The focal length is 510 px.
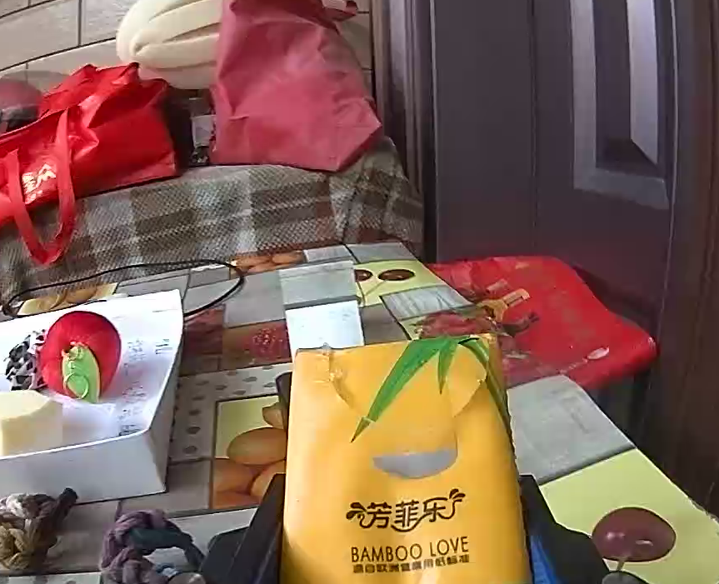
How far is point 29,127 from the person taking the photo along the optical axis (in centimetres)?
68.4

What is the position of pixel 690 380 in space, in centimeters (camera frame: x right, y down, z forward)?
(25.7, 6.3, 33.6)

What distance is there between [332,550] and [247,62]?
758mm

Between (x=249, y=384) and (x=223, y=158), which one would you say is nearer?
(x=249, y=384)

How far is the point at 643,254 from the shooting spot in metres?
0.562

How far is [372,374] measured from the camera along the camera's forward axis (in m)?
0.115

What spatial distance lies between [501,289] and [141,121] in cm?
61.4

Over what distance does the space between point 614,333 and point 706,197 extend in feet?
0.996

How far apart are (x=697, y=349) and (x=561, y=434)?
0.534 feet

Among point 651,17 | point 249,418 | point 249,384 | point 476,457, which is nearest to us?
point 476,457

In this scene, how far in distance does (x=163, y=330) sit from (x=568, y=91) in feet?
2.064

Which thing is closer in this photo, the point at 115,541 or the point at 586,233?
the point at 115,541

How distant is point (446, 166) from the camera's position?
77.3 centimetres

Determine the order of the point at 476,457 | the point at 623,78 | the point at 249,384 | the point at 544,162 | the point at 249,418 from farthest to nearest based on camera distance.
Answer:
the point at 544,162 → the point at 623,78 → the point at 249,384 → the point at 249,418 → the point at 476,457

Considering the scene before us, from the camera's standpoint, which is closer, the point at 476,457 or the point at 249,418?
the point at 476,457

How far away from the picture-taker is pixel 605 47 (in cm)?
57.2

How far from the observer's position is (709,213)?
30.5 centimetres

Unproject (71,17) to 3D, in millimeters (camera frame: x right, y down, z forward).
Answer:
(-649, -630, 898)

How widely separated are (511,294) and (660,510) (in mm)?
527

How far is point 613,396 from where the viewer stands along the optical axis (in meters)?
0.567

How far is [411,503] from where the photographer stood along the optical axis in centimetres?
9.2

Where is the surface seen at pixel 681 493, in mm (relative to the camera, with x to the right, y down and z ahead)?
(155, 94, 198)

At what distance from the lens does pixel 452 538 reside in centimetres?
8.6
